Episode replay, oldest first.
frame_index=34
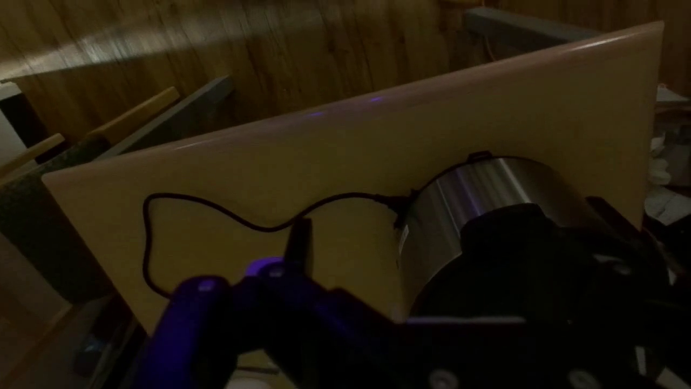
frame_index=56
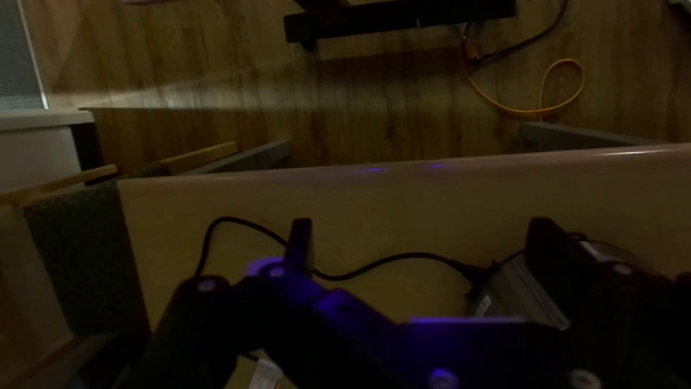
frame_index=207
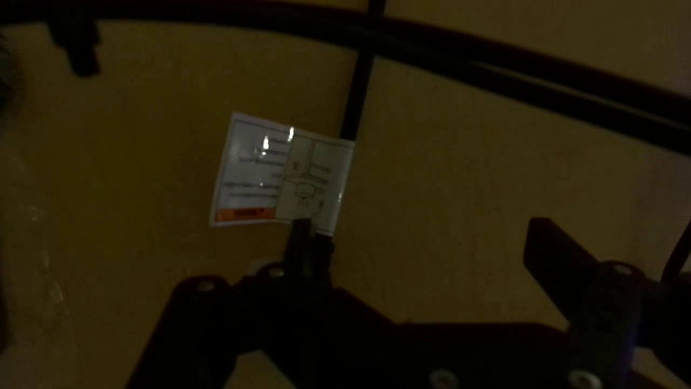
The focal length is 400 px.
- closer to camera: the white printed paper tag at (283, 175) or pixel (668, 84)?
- the white printed paper tag at (283, 175)
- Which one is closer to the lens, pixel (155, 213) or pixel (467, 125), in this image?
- pixel (155, 213)
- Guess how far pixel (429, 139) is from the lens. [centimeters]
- 20.2 cm
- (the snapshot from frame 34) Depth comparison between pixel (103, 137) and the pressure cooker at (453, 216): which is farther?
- pixel (103, 137)
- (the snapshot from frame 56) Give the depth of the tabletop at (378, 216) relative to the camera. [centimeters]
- 57.7 cm
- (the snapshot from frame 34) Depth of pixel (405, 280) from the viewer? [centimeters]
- 50.3 cm
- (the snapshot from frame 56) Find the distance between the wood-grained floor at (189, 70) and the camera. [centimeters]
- 134.5 cm
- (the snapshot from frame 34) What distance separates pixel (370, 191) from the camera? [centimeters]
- 60.9 cm
